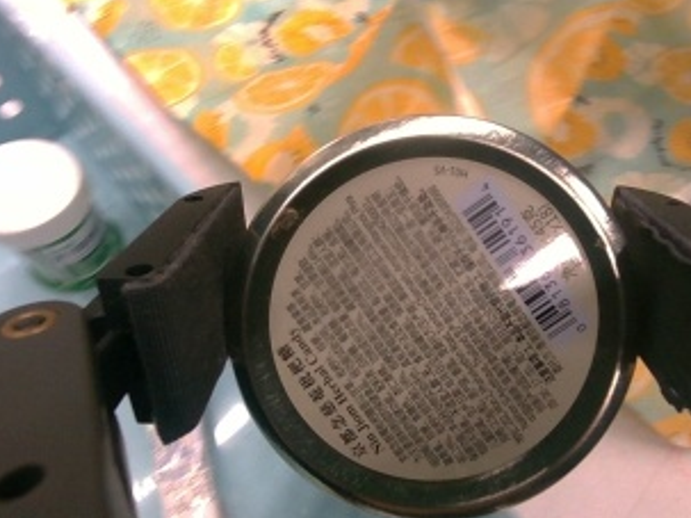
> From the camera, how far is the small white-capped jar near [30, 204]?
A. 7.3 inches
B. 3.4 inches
A
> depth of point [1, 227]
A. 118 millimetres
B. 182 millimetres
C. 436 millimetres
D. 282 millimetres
B
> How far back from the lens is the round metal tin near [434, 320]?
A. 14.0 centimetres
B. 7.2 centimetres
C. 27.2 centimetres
B
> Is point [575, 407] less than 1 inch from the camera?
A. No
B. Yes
A
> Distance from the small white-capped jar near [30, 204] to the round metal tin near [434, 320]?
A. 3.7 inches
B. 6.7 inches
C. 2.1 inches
B
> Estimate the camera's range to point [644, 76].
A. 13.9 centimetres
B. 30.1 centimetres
B
